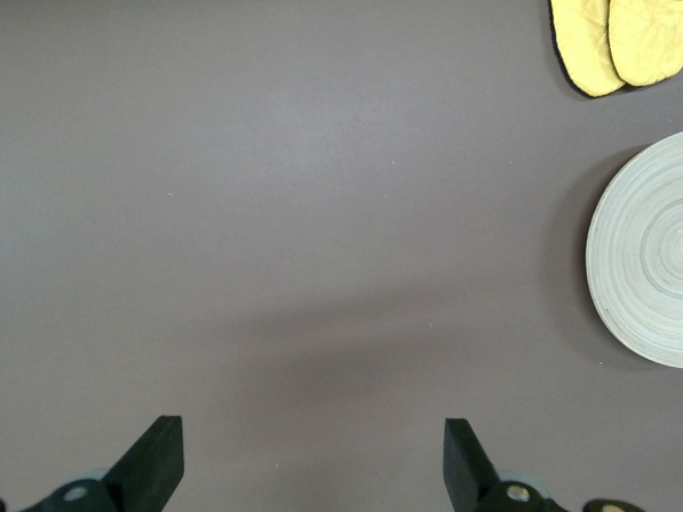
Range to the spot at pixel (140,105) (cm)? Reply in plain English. Somewhere near 53.7 cm.
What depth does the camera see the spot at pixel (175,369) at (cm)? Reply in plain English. Depth: 57.7 cm.
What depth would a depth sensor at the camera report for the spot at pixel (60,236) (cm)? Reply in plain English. That's 55.5 cm.
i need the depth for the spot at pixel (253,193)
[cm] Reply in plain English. I'd say 55.1 cm.
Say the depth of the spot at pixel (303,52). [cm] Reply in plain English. That's 53.2 cm.
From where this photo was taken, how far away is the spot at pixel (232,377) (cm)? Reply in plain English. 57.9 cm, roughly.
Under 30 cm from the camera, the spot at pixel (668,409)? no
